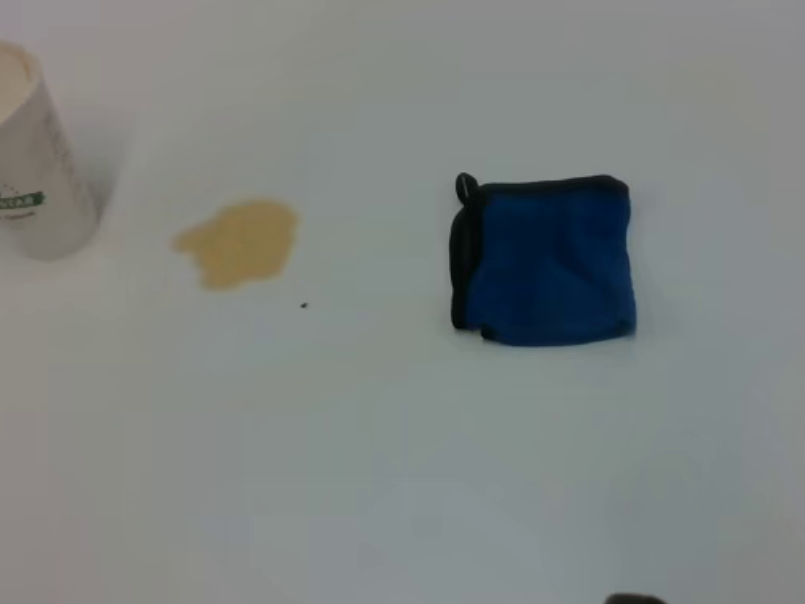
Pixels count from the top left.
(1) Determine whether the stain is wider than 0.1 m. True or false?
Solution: False.
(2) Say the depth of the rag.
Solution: About 0.594 m.
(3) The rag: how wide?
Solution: About 0.108 m.
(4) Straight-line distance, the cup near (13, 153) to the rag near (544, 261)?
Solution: About 0.309 m.
